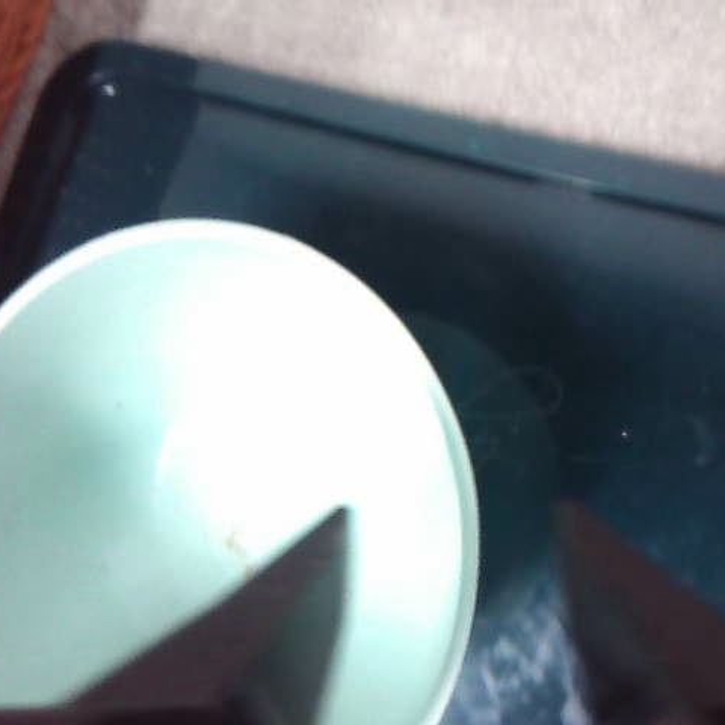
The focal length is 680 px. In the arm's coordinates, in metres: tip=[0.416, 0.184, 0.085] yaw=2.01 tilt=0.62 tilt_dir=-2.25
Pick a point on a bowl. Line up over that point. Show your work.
Bowl: at (192, 385)
Spot straight below the gripper: (457, 523)
Error right in the image ≈ -0.080 m
Error up in the image ≈ 0.031 m
Image right, in the arm's axes = (cos(yaw), sin(yaw)) = (cos(2.01), sin(2.01)) = (-0.425, 0.905)
Image up, in the arm's axes = (-sin(yaw), cos(yaw)) = (-0.905, -0.425)
Move = error right · image right + error up · image up = -0.080 · (-0.425, 0.905) + 0.031 · (-0.905, -0.425) = (0.006, -0.086) m
New position = tip + move = (0.416, 0.184) + (0.006, -0.086) = (0.422, 0.098) m
Length of the move = √(0.006² + (-0.086)²) = 0.086 m
Lined up to begin with (within 0.02 m)? 0.086 ≥ 0.02, so no
